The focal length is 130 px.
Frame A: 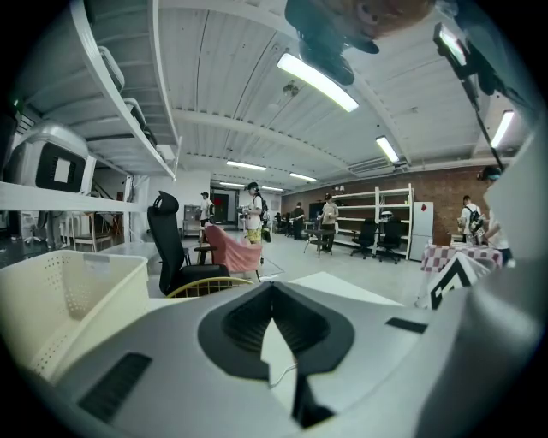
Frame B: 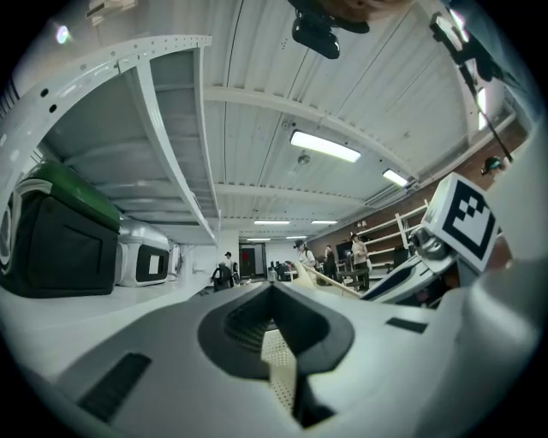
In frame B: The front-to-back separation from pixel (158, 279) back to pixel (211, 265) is 412 cm.
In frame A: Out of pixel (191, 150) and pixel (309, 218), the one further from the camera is pixel (309, 218).
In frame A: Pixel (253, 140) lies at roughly 288 cm from the camera.
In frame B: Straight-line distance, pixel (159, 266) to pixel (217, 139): 188 cm.
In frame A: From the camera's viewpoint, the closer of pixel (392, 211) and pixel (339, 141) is pixel (339, 141).
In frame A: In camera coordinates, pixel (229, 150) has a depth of 339 cm.
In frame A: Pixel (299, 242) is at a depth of 478 cm.
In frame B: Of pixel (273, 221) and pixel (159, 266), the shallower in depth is pixel (159, 266).
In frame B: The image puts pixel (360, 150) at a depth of 198 cm.
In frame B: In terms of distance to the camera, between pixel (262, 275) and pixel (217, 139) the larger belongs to pixel (262, 275).
